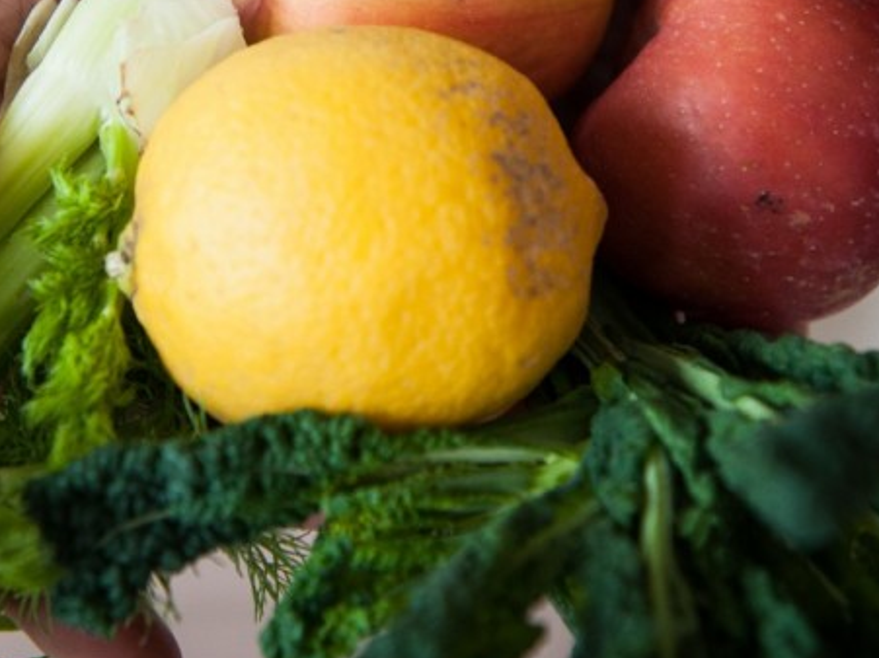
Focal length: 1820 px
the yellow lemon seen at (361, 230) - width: 6.4 cm
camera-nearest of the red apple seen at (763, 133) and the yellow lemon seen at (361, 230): the yellow lemon
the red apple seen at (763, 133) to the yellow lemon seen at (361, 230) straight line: 9.3 cm
